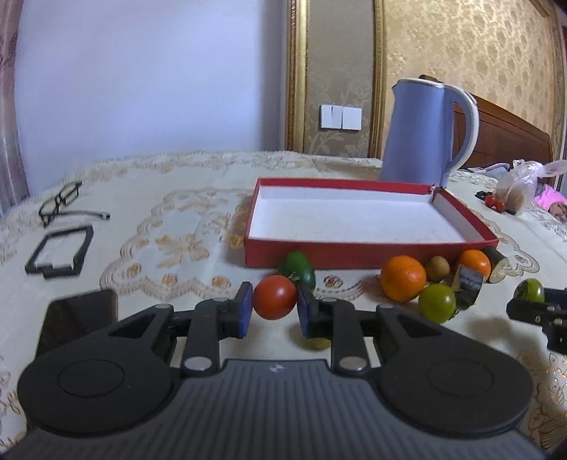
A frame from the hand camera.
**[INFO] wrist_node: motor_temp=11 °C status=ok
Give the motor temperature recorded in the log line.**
11 °C

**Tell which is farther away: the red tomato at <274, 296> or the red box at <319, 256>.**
The red box

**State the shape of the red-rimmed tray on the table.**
The tray is rectangular.

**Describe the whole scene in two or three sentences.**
A table with a patterned, scallop-edged cloth holds a red-rimmed tray with a white inside, a tall blue-grey jug and several round fruits or vegetables. Black gripper parts fill the bottom of the view, with a round red item between the fingers. Behind the table are a pale wall, gold-coloured trim and patterned wall covering.

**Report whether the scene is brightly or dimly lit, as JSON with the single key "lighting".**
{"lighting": "bright"}

